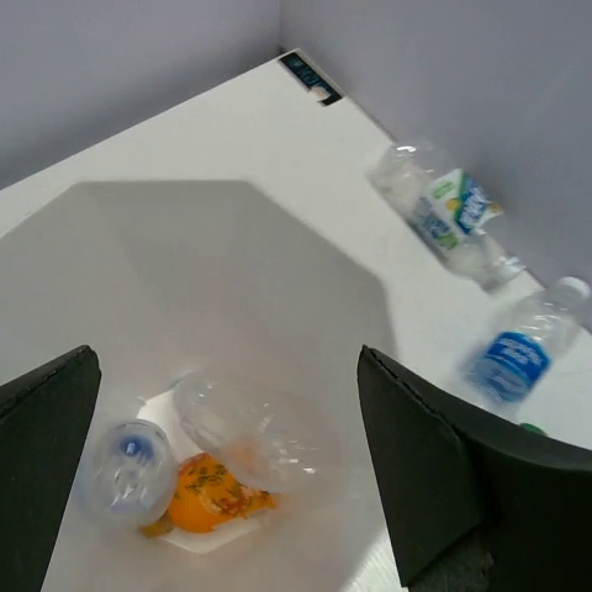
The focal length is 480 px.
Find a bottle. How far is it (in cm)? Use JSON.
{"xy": [514, 379], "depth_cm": 44.9}
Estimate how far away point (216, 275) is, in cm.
29.8
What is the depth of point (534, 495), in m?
0.059
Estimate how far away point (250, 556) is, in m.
0.421
